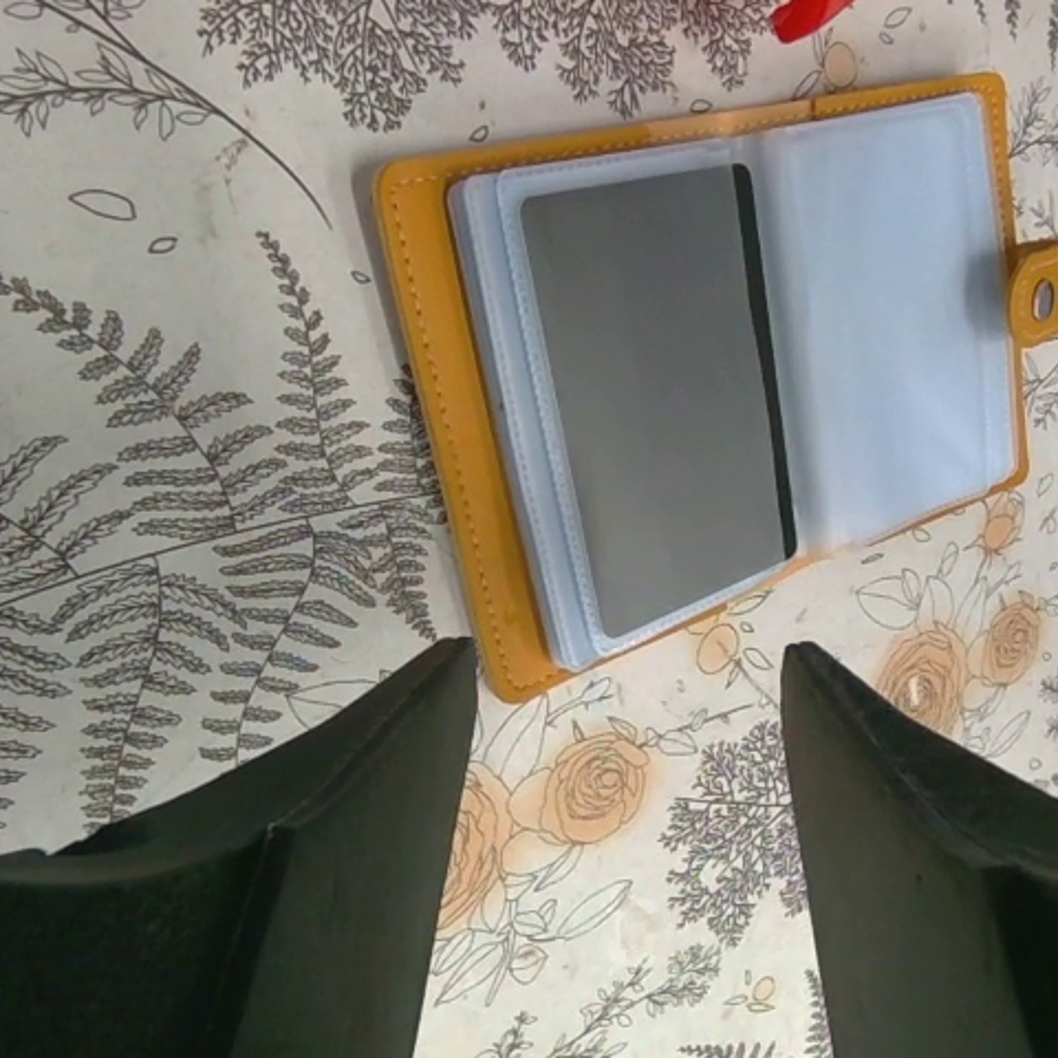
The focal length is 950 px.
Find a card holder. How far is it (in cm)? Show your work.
Position in the image: (862, 303)
Endpoints: (694, 117), (802, 560)
Apparent size = sqrt((802 - 694)**2 + (560 - 117)**2) = 456 px
Physical size ~ 9.7 cm
Distance = focal length * physical size / apparent size = 950 * 9.7 / 456 = 20.2 cm
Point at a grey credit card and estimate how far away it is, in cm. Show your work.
Position in the image: (642, 243)
Endpoints: (633, 182), (702, 597)
Apparent size = sqrt((702 - 633)**2 + (597 - 182)**2) = 421 px
Physical size ~ 8.4 cm
Distance = focal length * physical size / apparent size = 950 * 8.4 / 421 = 19.0 cm
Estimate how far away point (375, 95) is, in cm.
15.9
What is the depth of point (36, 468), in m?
0.14
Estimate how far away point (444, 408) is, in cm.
17.0
